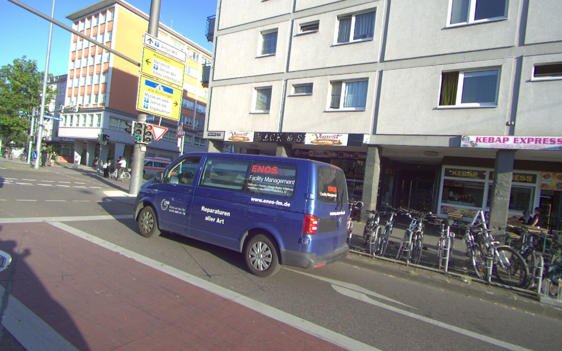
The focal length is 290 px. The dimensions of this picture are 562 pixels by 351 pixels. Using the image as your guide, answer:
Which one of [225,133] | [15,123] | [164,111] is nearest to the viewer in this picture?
[164,111]

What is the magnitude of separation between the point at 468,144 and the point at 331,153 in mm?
6588

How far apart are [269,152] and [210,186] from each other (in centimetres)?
1556

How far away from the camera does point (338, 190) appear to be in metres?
4.89

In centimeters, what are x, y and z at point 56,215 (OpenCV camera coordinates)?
(-561, 77, 718)

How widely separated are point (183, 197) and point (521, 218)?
472 inches

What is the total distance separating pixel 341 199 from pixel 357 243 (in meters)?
3.31

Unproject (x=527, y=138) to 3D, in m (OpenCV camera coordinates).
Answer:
(7.61, -1.33, 8.97)

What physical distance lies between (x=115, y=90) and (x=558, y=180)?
154 feet

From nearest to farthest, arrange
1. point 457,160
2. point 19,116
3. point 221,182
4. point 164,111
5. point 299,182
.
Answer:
point 299,182
point 221,182
point 457,160
point 164,111
point 19,116

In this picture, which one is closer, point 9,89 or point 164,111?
point 164,111

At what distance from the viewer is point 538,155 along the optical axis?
983 cm

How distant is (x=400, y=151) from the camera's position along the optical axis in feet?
41.9

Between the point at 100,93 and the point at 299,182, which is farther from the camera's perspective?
the point at 100,93

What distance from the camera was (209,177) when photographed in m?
5.90

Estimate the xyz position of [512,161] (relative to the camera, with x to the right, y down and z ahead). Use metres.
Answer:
(7.41, -0.69, 9.31)

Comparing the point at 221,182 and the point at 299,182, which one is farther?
the point at 221,182

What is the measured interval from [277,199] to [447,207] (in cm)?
1060

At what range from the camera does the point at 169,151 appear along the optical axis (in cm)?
4916

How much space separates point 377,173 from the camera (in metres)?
11.9

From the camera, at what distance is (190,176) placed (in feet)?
19.0

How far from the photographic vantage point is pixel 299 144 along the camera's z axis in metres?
14.2

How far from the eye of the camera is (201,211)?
5.27 meters
